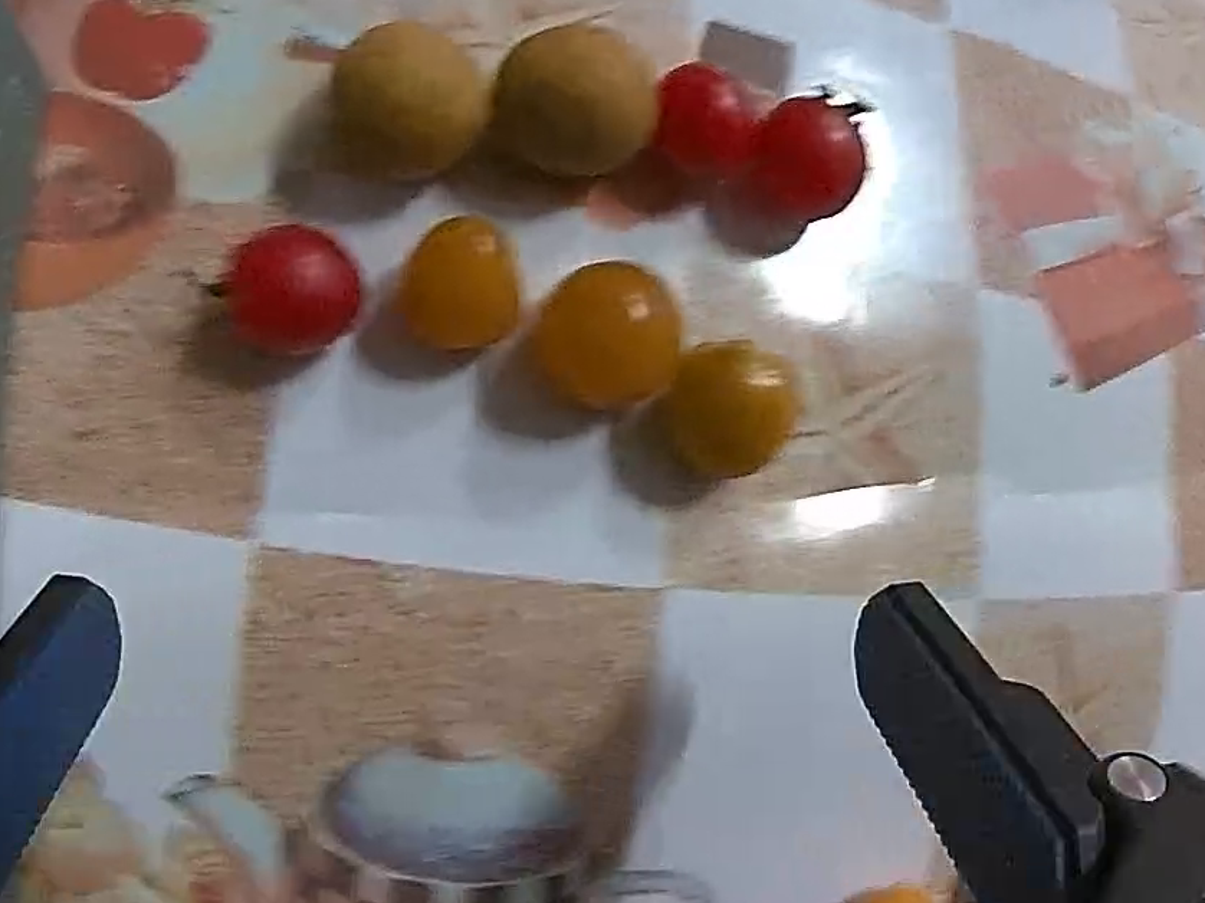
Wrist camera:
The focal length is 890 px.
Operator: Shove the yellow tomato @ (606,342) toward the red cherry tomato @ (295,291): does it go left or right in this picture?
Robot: left
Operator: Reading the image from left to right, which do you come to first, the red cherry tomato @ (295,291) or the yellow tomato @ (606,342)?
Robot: the red cherry tomato
